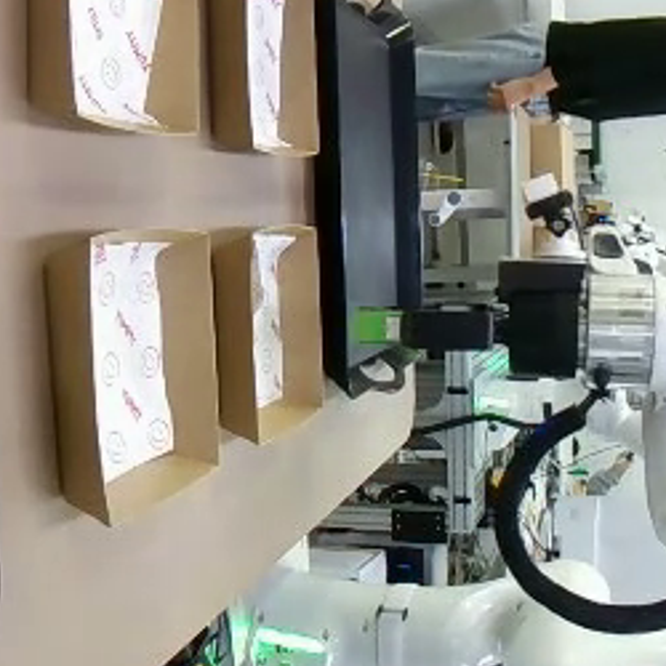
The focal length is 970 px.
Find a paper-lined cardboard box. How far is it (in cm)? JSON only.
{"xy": [241, 257], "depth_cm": 62.1}
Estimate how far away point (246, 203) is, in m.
0.676
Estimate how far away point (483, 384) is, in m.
2.666
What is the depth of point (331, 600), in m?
1.082
